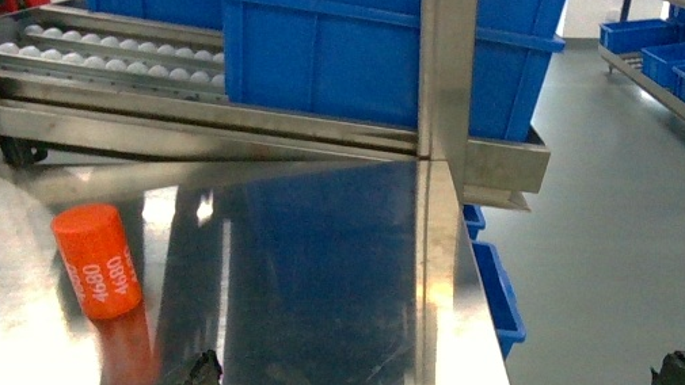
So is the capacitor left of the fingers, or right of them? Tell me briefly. It's left for the capacitor.
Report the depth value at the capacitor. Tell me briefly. The depth is 16.2 inches.
